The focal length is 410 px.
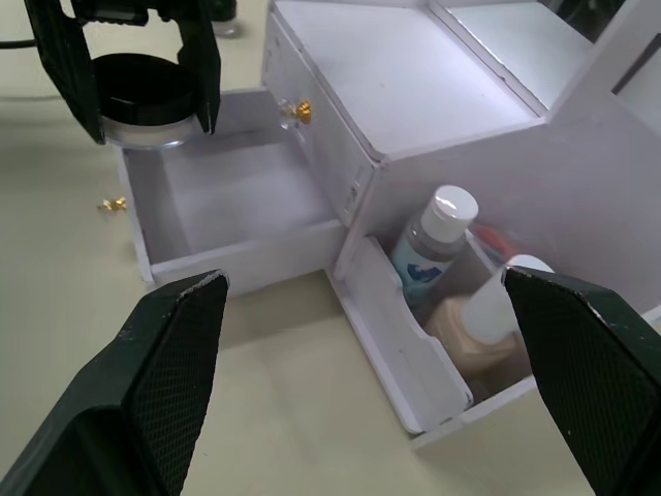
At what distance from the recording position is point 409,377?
228mm

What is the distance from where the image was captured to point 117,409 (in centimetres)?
5.4

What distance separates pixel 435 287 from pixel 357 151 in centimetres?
9.3

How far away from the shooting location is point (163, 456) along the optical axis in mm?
63

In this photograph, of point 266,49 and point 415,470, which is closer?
point 415,470

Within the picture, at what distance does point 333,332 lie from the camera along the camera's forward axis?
0.267 meters

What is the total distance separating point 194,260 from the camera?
217 millimetres

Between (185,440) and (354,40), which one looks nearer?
(185,440)

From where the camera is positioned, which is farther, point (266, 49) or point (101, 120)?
point (266, 49)

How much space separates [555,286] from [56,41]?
0.199 metres

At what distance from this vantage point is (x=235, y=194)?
0.311 m

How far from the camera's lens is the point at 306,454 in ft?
0.725

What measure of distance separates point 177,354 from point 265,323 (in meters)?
0.195

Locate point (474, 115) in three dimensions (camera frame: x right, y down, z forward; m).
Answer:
(0.084, -0.076, 0.238)

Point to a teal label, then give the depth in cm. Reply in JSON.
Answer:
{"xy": [417, 274], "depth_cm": 22.6}

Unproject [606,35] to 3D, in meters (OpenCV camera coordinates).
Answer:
(0.138, -0.105, 0.202)

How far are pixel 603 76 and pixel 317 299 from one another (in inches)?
8.37

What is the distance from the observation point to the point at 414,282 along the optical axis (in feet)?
0.757
